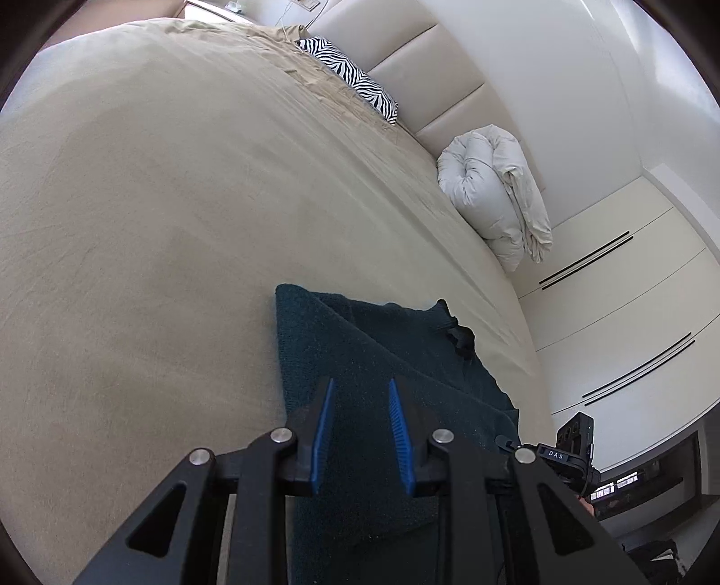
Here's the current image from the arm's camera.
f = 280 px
<question>Need the farther of the dark teal sweater at (382, 369) and the headboard at (427, 80) from the camera.</question>
<answer>Between the dark teal sweater at (382, 369) and the headboard at (427, 80), the object deeper in the scene is the headboard.</answer>
<question>Checking: how far is the rolled white duvet at (495, 188) from my camera right now in centimeters?</question>
<answer>The picture puts the rolled white duvet at (495, 188) at a depth of 97.7 cm.</answer>
<question>Quick one: how much further out is the beige bed at (158, 225) than point (326, 399) in centimeters?</question>
<answer>Compared with point (326, 399), the beige bed at (158, 225) is farther from the lens by 2.0 cm.</answer>
<question>Guess how far the zebra pillow at (347, 74) is from the lens. [centimeters]</question>
<answer>The estimated depth of the zebra pillow at (347, 74) from the camera is 87.0 cm.</answer>
<question>Point (432, 451) — depth in centimeters?</question>
<answer>The distance from the camera to point (432, 451) is 7.3 cm.</answer>
